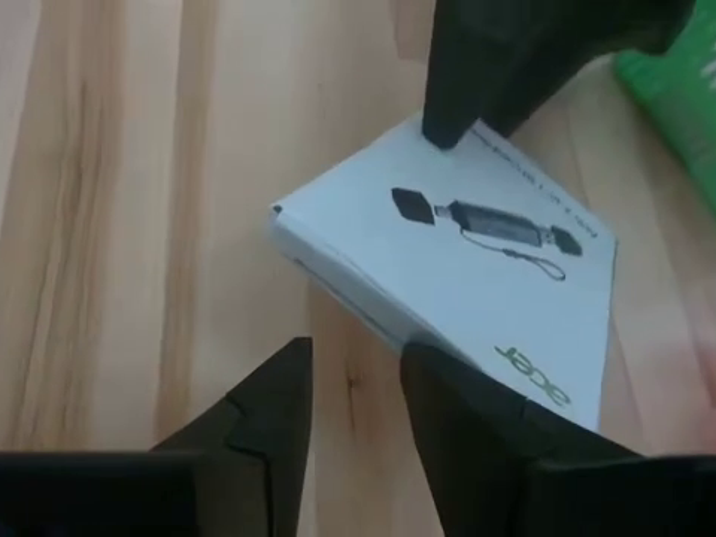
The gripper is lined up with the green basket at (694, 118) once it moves 14.0 cm right and 4.6 cm up.
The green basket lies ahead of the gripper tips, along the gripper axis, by 10.5 cm.
